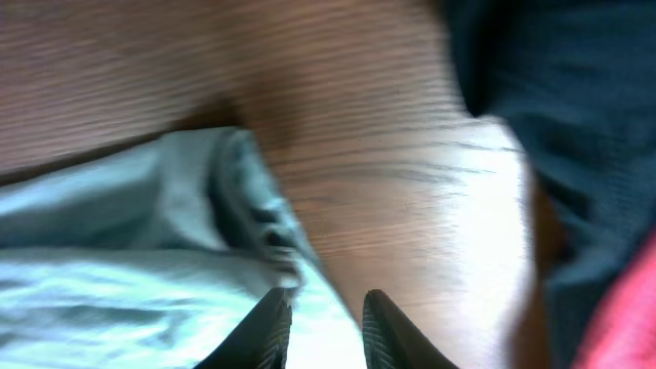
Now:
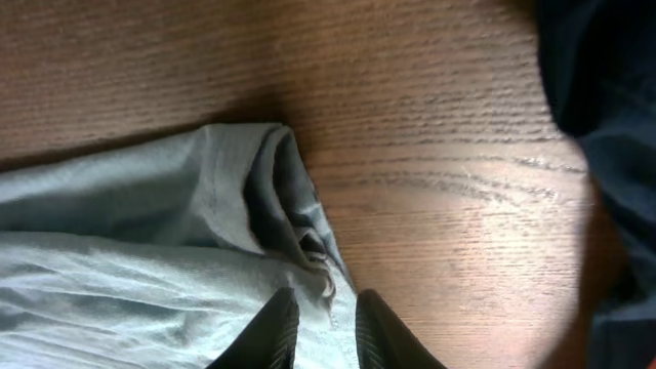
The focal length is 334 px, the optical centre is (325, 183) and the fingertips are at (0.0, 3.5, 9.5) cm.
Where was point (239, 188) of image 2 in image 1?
[199, 189]
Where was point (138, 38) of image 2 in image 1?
[95, 56]
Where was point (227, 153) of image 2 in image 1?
[185, 158]
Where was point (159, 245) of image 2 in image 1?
[133, 250]
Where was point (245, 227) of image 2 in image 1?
[210, 225]
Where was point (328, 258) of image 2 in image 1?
[294, 251]
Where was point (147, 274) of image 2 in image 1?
[120, 279]
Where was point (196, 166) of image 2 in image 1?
[159, 172]
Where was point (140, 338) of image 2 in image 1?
[128, 346]
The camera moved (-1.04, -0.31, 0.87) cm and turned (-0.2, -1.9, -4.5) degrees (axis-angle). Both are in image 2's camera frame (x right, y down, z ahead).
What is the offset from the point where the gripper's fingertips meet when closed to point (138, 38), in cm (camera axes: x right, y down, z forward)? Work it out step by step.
Same point in image 1: (95, 56)
Lens distortion: small
Corrected for the turn = (95, 56) rotated by (0.2, 1.9, 4.5) degrees = (121, 41)
Shift in x = 121 - 138 = -17 px
Pixels from centre = 121 - 325 = -204 px
Depth = (focal length * move right - pixels from centre * move ahead) / shift = (334 * (-1.04) - (-204) * 0.87) / (-17) = (-347.36 - (-177.48)) / (-17) = -169.88 / (-17) = 10.0 cm
Right of the camera = (x - centre x) * depth / focal length = (138 - 325) * 10.0 / 334 = -5.6 cm
Down from the camera = (y - centre y) * depth / focal length = (38 - 183) * 10.0 / 334 = -4.3 cm
From the fingertips = (right, down, depth) - fingertips = (-5.6, -4.3, 10.0) - (0.0, 3.5, 9.5) = (-5.6, -7.8, 0.5) cm
Would closing now pinch that exact spot? no
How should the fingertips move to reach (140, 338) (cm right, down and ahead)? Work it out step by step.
Same point in image 1: (128, 346)
Lens distortion: small
Corrected for the turn = (128, 346) rotated by (0.2, 1.9, 4.5) degrees = (131, 326)
Shift in y = 326 - 338 = -12 px
Pixels from centre = 326 - 183 = 143 px
Depth = (focal length * move down - pixels from centre * move ahead) / shift = (334 * (-0.31) - 143 * 0.87) / (-12) = (-103.54 - 124.41) / (-12) = -227.95 / (-12) = 19.0 cm
Right of the camera = (x - centre x) * depth / focal length = (140 - 325) * 19.0 / 334 = -10.5 cm
Down from the camera = (y - centre y) * depth / focal length = (338 - 183) * 19.0 / 334 = 8.8 cm
From the fingertips = (right, down, depth) - fingertips = (-10.5, 8.8, 19.0) - (0.0, 3.5, 9.5) = (-10.5, 5.3, 9.5) cm
Would closing now pinch that exact spot? no
